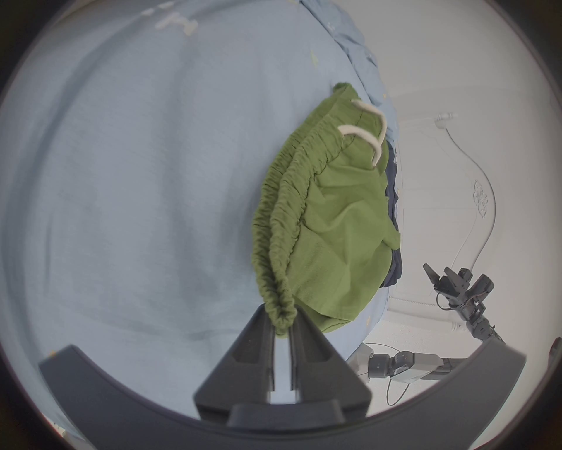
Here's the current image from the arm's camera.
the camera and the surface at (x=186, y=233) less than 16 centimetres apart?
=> Yes.
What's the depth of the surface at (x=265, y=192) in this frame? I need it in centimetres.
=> 10.1 centimetres.
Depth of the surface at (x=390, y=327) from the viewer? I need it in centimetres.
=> 59.7 centimetres.
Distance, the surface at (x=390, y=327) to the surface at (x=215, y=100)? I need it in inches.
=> 40.3 inches.
